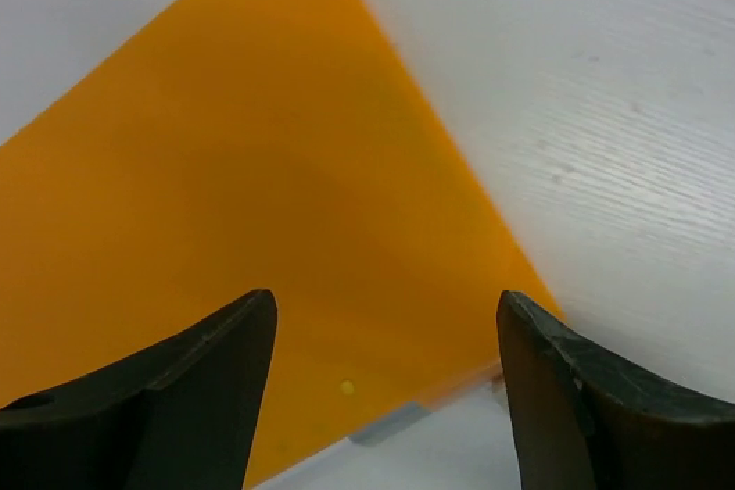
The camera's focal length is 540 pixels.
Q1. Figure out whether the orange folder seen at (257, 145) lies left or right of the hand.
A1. left

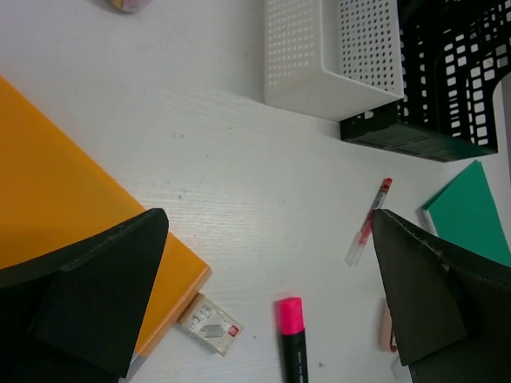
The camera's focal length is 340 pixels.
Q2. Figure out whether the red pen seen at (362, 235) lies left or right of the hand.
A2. right

